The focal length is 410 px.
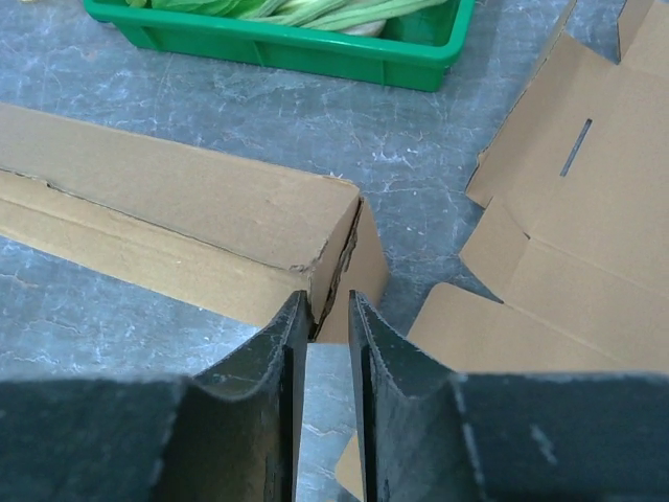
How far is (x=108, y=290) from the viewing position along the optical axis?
0.373 m

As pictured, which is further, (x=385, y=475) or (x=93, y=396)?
(x=385, y=475)

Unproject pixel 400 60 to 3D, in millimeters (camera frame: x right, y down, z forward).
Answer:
(56, -156, 332)

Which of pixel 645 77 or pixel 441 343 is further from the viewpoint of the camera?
pixel 645 77

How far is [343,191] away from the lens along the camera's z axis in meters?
0.162

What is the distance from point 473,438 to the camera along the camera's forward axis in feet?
0.125

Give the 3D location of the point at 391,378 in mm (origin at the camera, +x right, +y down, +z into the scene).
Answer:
(11, 23, 74)

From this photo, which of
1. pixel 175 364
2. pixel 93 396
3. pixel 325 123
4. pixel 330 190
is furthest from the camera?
pixel 325 123

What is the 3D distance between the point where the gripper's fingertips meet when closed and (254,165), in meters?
0.068

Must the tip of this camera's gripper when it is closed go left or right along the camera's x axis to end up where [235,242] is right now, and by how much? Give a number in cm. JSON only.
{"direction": "left", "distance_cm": 3.4}

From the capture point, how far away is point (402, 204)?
1.158 feet

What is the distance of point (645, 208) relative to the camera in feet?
1.049

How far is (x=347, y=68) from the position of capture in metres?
0.378

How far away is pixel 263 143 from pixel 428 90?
16.2 centimetres

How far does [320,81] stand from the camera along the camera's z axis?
0.404 metres

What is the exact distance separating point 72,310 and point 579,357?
0.428 metres

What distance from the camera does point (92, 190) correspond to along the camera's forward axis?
0.176 metres

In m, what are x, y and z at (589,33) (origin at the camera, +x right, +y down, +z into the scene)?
(0.237, -0.201, 0.374)

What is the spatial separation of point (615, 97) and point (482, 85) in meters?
0.111

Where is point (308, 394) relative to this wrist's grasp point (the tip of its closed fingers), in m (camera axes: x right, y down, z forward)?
(-0.016, 0.094, 0.170)

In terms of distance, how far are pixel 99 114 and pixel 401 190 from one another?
33.5 centimetres

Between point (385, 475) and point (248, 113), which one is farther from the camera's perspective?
point (248, 113)

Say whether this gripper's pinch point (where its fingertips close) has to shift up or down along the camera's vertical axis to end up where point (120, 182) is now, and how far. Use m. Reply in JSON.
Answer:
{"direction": "up", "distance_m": 0.048}

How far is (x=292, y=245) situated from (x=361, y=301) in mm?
33

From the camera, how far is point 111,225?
0.563ft

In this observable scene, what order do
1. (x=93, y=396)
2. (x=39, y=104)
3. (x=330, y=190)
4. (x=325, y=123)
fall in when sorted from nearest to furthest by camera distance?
(x=93, y=396) → (x=330, y=190) → (x=325, y=123) → (x=39, y=104)

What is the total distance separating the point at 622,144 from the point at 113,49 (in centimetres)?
52.7
